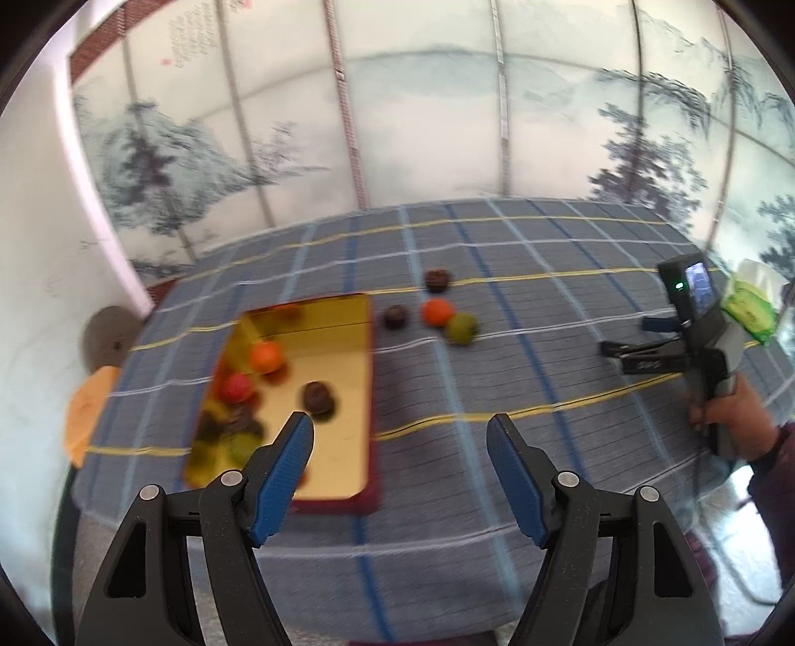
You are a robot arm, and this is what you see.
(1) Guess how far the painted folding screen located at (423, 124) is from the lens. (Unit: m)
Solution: I'd estimate 0.795 meters.
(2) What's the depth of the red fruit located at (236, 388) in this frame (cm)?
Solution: Estimated at 30.5 centimeters.
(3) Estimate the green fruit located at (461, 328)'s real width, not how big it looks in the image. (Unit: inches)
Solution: 1.6 inches
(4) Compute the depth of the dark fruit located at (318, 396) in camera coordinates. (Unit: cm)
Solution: 29.4 centimeters or so.
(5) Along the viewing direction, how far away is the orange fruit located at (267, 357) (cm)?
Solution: About 33.1 centimeters.
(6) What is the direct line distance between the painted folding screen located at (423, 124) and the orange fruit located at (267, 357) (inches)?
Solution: Roughly 34.0 inches in a straight line.
